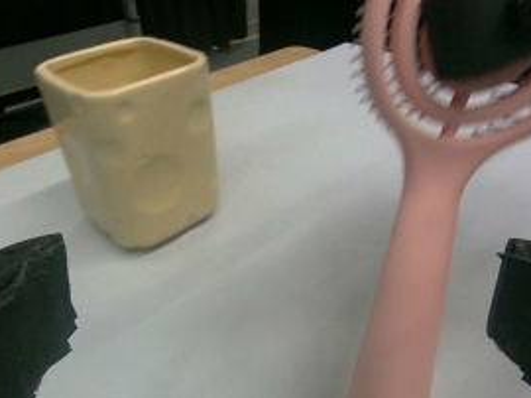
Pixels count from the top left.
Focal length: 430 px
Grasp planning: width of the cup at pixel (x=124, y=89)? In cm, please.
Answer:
9.2 centimeters.
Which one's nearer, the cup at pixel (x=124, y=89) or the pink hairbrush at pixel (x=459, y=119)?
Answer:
The pink hairbrush.
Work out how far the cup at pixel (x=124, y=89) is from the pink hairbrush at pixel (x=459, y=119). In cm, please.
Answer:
16.0 centimeters.
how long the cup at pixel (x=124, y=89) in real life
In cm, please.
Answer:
13.4 centimeters.
